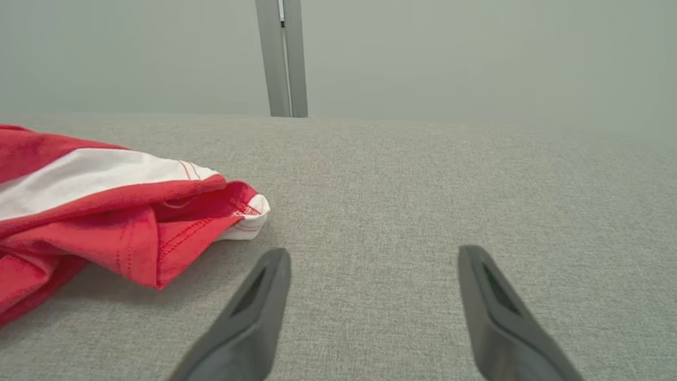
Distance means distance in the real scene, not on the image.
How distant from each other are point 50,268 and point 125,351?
6.0 centimetres

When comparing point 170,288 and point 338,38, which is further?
point 338,38

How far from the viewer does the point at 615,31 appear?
0.692m

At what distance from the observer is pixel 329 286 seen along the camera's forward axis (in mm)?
243

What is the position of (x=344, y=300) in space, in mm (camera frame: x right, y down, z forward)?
(3, 62, 234)

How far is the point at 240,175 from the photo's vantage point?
0.350m

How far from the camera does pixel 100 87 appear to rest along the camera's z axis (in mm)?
845

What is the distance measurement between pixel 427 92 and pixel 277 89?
277 millimetres

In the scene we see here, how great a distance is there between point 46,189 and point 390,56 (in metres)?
0.630

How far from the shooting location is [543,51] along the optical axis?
0.723 m

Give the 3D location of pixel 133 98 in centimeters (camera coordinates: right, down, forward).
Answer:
(-39.8, -17.6, 84.9)

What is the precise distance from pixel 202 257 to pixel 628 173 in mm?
363

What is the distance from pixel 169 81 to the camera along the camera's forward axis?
823mm

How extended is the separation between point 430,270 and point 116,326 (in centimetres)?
17.7

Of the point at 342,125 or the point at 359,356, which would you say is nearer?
the point at 359,356

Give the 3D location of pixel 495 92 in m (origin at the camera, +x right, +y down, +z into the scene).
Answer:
(0.285, -0.176, 0.768)

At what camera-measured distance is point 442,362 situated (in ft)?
0.655

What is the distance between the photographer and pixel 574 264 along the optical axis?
25.8 centimetres

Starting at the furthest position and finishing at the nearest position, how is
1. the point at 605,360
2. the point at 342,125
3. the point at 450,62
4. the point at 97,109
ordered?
the point at 97,109 → the point at 450,62 → the point at 342,125 → the point at 605,360

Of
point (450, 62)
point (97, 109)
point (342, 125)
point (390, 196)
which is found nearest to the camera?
point (390, 196)

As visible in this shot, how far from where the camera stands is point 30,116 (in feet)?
1.666

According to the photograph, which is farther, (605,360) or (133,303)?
(133,303)

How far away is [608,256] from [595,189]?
0.090 metres
